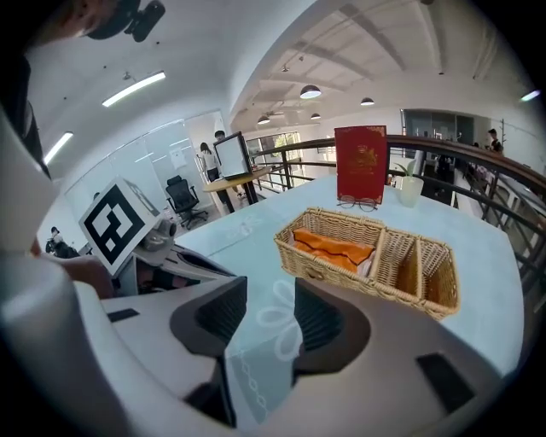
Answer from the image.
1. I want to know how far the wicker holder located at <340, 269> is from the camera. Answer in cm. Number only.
15
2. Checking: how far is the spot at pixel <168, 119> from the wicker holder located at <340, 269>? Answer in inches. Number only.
159
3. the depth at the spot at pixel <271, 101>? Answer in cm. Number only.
405
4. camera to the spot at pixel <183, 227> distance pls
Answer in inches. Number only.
102
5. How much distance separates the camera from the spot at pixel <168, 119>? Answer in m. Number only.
2.14
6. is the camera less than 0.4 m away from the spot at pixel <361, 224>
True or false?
True.
